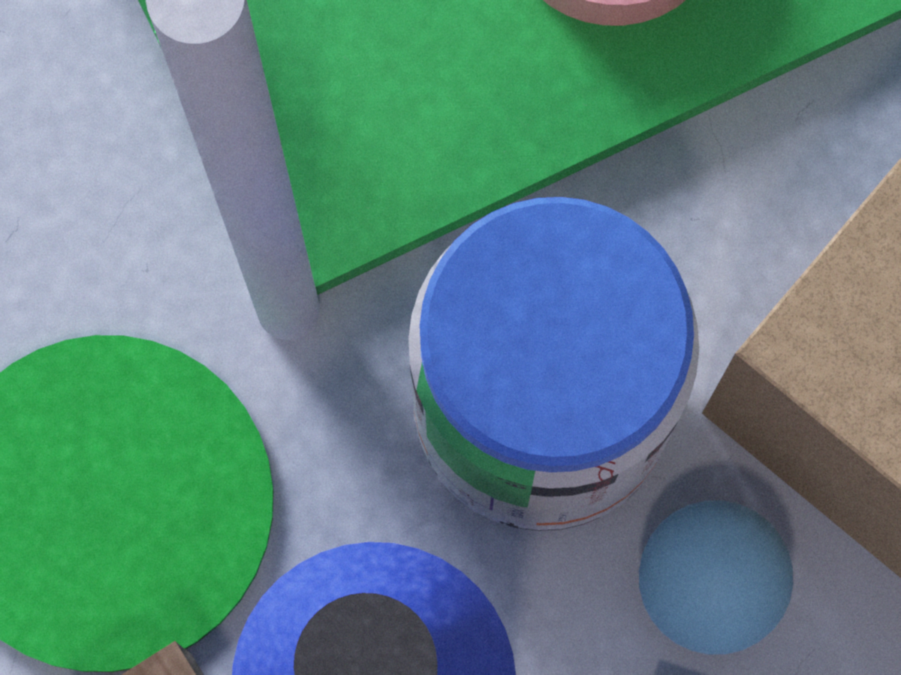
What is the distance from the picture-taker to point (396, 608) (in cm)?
54.8

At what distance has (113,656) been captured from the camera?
0.74 metres

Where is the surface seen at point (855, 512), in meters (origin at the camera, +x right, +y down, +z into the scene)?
(0.111, 0.048, 0.721)

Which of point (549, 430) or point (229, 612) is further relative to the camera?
point (229, 612)

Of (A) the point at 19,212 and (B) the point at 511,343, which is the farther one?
(A) the point at 19,212

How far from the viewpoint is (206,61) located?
49.8cm

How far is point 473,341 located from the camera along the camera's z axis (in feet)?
2.13

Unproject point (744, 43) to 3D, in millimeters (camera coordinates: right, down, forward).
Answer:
(86, -87, 770)

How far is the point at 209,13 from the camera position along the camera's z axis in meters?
0.49

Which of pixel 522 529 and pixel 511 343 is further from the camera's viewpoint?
pixel 522 529

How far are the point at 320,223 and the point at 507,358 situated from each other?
12.9 cm

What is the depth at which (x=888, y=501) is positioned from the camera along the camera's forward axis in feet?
2.24

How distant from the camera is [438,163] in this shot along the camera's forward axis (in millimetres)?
762

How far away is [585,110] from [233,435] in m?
0.14

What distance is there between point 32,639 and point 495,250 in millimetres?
191

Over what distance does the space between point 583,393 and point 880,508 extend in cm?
10.1

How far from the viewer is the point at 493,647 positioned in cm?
59.8
